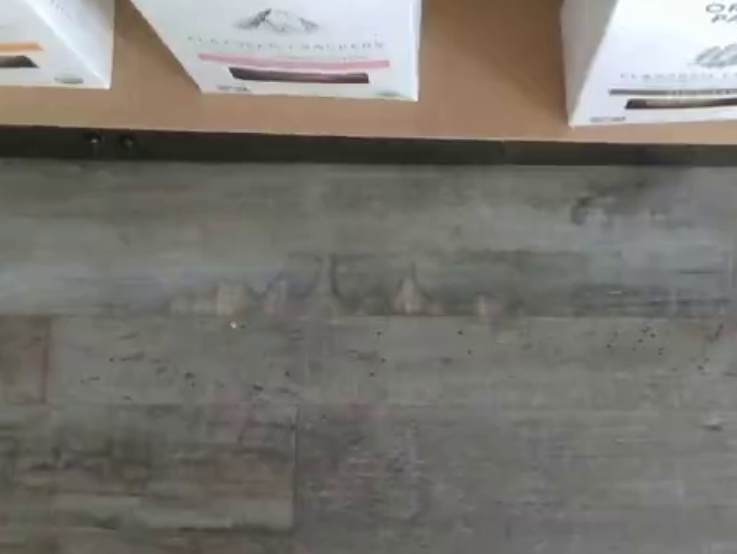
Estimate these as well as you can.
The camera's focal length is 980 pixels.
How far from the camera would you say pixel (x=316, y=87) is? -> It's about 20.7 inches away.
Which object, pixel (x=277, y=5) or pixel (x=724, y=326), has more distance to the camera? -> Pixel (x=724, y=326) lies farther out.
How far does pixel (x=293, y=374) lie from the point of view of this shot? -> Looks like 23.5 inches.
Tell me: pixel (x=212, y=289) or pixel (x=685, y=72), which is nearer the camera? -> Pixel (x=685, y=72) is closer.
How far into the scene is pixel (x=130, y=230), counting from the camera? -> Looks like 24.3 inches.
